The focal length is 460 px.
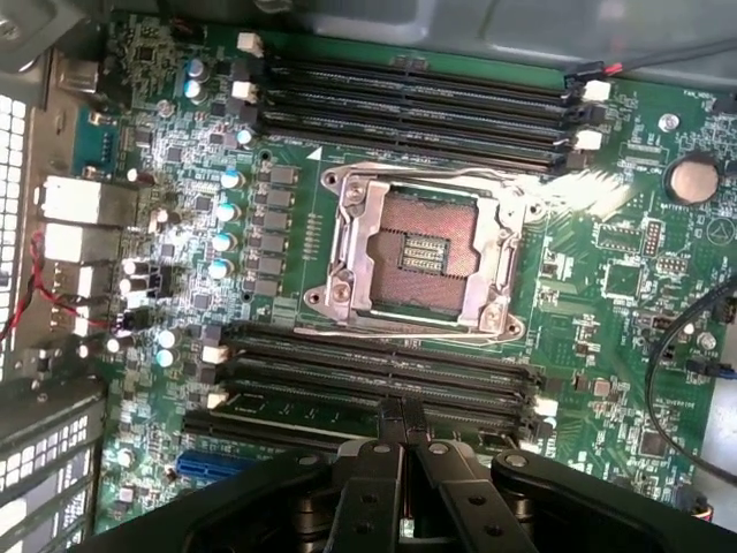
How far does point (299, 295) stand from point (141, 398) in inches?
3.73

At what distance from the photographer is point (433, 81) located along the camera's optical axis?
20.2 centimetres

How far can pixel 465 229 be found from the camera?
20.6 centimetres

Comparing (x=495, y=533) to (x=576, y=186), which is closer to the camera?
(x=495, y=533)

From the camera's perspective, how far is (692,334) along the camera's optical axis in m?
0.205

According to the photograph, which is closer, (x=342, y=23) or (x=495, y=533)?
(x=495, y=533)

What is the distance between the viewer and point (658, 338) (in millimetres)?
206

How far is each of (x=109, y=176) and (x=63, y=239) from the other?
0.132 ft

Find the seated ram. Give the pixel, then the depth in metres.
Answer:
(347,406), 0.213 metres

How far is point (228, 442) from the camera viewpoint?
0.726 ft

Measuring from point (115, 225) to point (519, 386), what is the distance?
0.663 ft

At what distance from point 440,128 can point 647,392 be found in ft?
0.473

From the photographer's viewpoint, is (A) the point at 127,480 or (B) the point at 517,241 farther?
(A) the point at 127,480

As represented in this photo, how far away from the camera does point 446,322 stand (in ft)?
0.682

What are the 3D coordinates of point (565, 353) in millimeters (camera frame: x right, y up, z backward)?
(92, -33, -209)

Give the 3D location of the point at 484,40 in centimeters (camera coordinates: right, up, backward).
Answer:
(4.9, 10.2, -19.0)

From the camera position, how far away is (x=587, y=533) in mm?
86

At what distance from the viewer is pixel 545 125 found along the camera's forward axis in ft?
0.650
